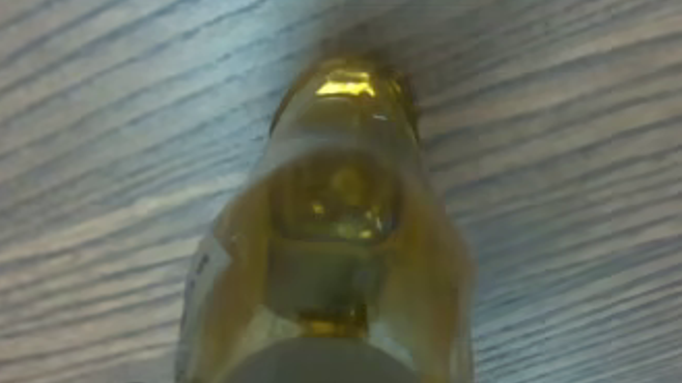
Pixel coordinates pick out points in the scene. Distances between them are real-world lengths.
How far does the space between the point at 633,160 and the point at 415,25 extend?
82mm

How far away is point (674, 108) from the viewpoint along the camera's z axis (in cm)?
20.9

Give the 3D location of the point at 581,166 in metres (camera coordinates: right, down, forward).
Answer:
(0.077, -0.008, 0.215)

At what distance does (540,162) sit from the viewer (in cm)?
21.5

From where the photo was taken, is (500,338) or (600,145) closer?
(600,145)

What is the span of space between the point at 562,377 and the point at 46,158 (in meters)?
0.192

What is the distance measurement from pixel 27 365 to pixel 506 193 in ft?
0.588

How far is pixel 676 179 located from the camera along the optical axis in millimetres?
216

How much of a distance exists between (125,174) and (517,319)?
14.1 centimetres

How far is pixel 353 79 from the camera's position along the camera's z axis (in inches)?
7.94

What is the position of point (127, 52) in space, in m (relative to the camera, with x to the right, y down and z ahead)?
(-0.066, -0.043, 0.207)

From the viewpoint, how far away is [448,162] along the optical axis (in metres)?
0.216

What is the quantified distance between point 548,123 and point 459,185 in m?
0.034

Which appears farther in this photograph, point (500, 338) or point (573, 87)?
point (500, 338)

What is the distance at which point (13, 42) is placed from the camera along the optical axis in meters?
0.207

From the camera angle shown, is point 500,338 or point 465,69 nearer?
point 465,69

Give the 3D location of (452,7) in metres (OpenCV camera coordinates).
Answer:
(0.034, -0.056, 0.201)

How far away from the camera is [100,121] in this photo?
214 millimetres

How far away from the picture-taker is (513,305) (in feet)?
0.756

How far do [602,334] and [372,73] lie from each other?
0.397 feet

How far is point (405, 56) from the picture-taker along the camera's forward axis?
20.6 cm
